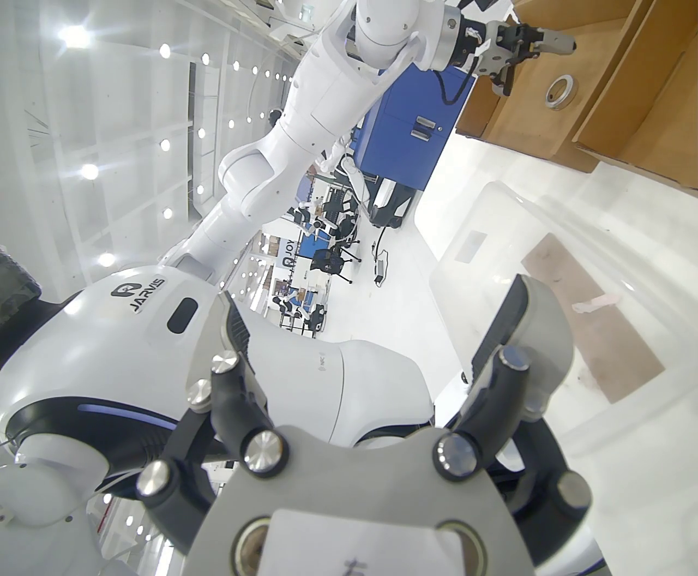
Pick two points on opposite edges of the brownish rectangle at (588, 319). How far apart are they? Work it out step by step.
Real size ≈ 20.7 cm
Endpoints: (534, 247), (639, 387)
Size in the image = √((639 − 534)² + (387 − 247)²) = 175 px
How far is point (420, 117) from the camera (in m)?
1.31
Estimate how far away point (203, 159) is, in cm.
477.2
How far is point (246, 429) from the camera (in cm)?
6.5
